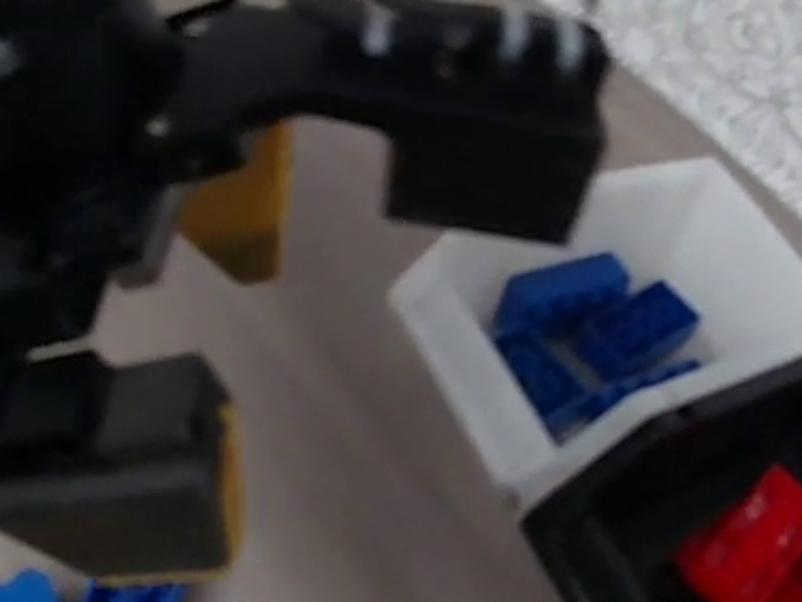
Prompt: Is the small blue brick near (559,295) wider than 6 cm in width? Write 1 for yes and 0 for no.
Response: 0

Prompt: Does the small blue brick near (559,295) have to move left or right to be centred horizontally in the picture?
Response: Left.

